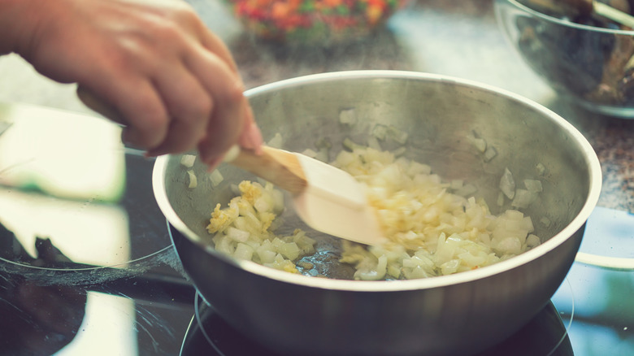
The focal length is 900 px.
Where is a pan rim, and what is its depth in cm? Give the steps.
Pixel: (419, 281)
Edge pixels: (162, 210), (601, 180)
Size in the image = √((601 − 162)² + (210 − 180)²) = 440 px
True size ≈ 23.3 cm
Distance = focal length × true size / size in the image = 900 × 23.3 / 440 = 47.7 cm
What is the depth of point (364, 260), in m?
0.619
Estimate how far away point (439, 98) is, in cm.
66.6
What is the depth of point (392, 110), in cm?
68.5
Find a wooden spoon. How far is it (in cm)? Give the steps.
Pixel: (304, 182)
Edge pixels: (80, 87), (384, 238)
Size in the image = √((384 − 80)² + (238 − 87)²) = 339 px
True size ≈ 21.9 cm
Distance = focal length × true size / size in the image = 900 × 21.9 / 339 = 58.1 cm
